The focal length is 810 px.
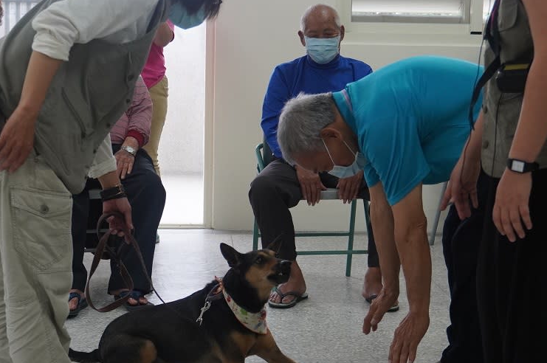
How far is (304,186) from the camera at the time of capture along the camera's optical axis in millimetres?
3699

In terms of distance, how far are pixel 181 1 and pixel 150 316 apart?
1.03 m

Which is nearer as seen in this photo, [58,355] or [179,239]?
[58,355]

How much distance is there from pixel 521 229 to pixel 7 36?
1241mm

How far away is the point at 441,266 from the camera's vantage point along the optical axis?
447 centimetres

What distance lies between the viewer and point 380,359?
2896 mm

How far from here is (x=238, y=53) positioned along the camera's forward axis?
17.1ft

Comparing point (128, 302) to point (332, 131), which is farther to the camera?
point (128, 302)

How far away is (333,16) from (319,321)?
5.08ft

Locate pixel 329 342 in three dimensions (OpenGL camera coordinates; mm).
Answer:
(210, -607, -3082)

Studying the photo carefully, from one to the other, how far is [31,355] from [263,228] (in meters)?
1.90

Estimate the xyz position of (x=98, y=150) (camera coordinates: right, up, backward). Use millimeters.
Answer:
(-487, 87, -2242)

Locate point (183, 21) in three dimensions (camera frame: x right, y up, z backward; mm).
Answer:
(-224, 399, -2008)

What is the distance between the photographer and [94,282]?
13.1 ft

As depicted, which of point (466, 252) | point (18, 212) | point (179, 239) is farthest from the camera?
point (179, 239)

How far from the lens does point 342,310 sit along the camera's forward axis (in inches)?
139

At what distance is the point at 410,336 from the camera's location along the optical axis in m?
2.17

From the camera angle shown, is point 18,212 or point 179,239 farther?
point 179,239

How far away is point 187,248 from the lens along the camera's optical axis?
4787 mm

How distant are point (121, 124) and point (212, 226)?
1.69 meters

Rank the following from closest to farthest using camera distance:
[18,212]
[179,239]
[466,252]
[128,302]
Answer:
[18,212]
[466,252]
[128,302]
[179,239]

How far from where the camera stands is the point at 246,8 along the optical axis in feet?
17.0

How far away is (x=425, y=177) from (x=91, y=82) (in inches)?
36.0
